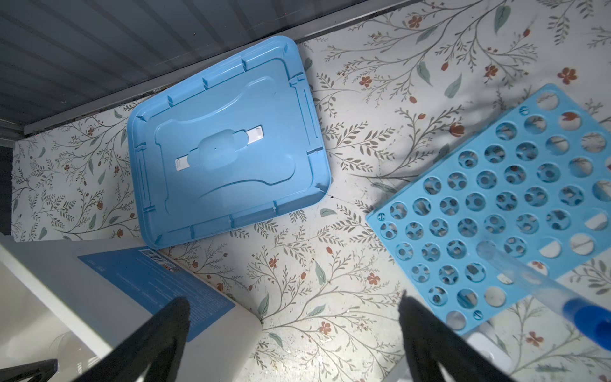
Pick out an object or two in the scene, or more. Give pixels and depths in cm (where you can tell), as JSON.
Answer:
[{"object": "blue lid", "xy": [225, 148], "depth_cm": 34.4}, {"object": "blue rack", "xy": [495, 185], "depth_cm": 20.0}, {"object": "blue-capped test tube", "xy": [529, 280]}]

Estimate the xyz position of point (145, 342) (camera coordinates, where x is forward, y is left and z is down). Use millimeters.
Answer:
(68, 47, 46)

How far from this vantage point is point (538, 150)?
19.3cm

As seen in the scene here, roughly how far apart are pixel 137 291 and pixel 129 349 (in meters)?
0.229

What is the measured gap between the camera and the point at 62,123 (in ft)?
1.555

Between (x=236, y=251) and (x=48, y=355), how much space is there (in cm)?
31.8

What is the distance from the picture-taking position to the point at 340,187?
0.970 feet

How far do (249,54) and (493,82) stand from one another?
1.083 feet

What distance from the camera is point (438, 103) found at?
0.269m

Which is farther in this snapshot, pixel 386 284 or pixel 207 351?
pixel 386 284

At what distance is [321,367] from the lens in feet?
0.936

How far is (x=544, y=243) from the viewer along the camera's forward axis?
0.614 ft

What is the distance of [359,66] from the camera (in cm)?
30.0

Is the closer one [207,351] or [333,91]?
[207,351]

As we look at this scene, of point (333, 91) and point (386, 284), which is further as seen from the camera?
point (333, 91)

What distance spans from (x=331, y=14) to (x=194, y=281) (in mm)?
436

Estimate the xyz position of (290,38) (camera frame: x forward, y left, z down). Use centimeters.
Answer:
(34.3, 0.6, -22.2)

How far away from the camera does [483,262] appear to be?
19.8 centimetres
